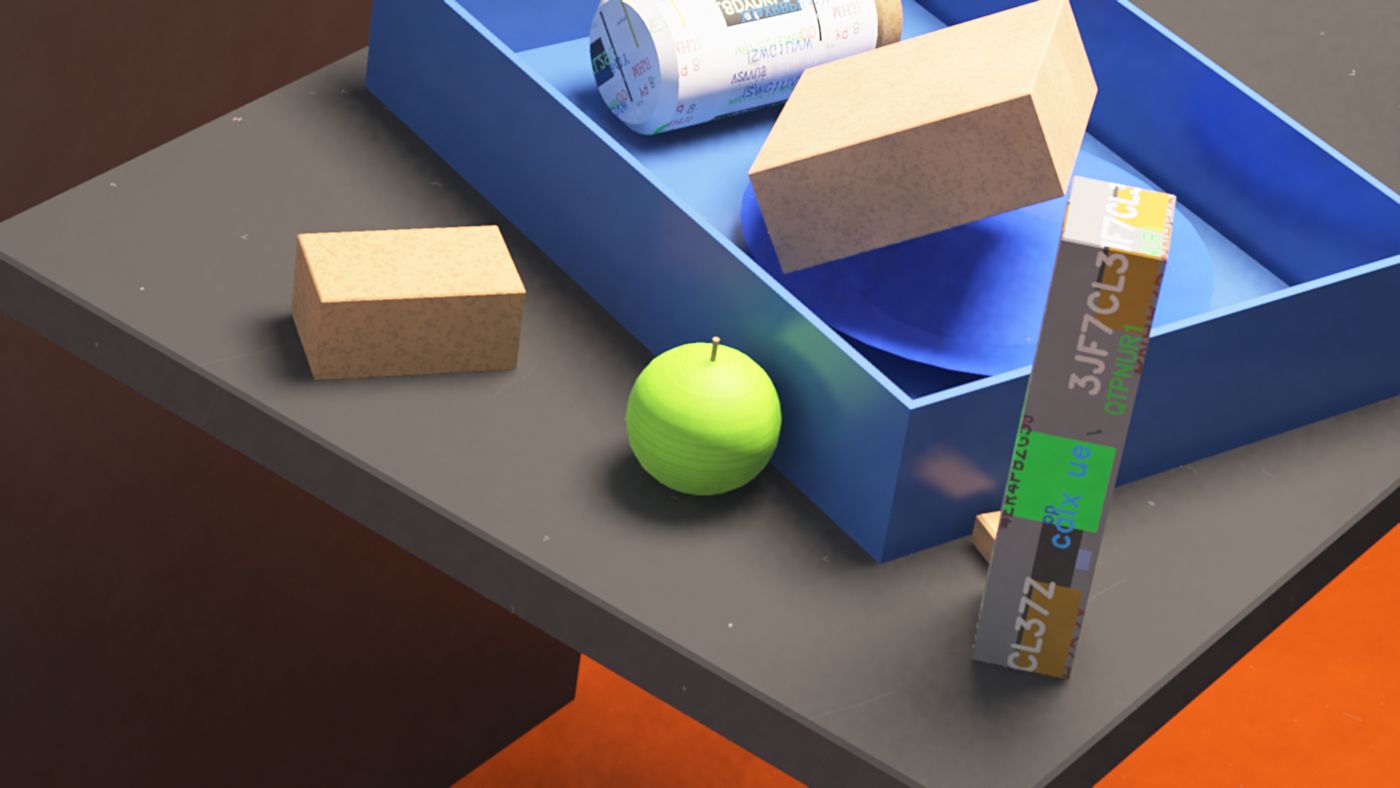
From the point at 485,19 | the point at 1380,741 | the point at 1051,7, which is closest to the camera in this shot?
the point at 1051,7

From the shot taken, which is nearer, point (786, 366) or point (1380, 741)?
point (786, 366)

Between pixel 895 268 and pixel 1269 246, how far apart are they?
0.177m

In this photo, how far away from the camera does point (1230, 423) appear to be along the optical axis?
62.51 inches

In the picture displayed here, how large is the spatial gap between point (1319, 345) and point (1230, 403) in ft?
0.160

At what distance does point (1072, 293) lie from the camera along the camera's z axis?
1360 mm

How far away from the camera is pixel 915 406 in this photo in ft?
4.788

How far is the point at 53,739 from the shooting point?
2094 mm

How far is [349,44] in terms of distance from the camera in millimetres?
2031

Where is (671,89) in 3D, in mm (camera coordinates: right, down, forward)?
(-13, -137, 1708)

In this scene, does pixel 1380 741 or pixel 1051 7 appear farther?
pixel 1380 741

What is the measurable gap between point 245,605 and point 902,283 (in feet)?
2.170

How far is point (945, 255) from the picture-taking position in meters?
1.684

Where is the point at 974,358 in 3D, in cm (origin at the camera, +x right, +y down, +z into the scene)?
(11.6, -1.5, 160.1)

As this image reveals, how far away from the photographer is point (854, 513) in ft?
4.941

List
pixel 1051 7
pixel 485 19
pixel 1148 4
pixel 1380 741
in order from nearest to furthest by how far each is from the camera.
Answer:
pixel 1051 7
pixel 485 19
pixel 1148 4
pixel 1380 741

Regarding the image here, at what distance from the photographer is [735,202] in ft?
5.598

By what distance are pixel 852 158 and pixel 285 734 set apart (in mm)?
854

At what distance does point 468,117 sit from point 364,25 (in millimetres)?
368

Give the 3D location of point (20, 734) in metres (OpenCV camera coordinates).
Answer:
(-0.370, 0.185, 2.065)

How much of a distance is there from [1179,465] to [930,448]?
152 millimetres

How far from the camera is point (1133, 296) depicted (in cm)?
135.6

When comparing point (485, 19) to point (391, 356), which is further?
point (485, 19)
